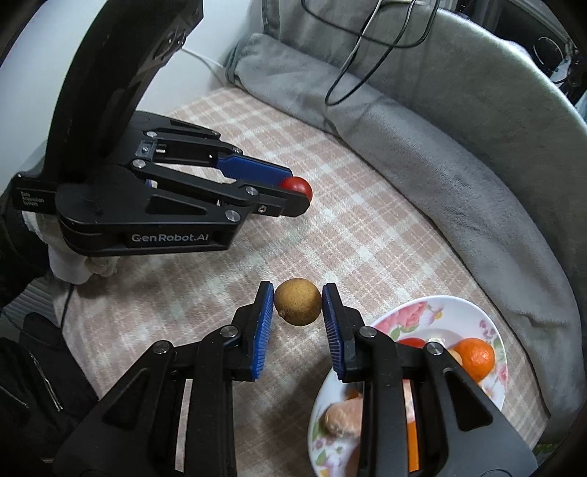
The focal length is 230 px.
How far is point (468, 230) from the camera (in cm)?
17.6
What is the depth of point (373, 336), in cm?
7.6
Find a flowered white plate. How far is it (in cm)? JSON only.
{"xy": [443, 318], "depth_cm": 14.0}
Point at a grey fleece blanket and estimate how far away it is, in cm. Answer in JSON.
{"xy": [443, 82], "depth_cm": 15.5}
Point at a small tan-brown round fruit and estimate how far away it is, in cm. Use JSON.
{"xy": [298, 300], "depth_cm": 11.6}
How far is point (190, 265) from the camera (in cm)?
17.9
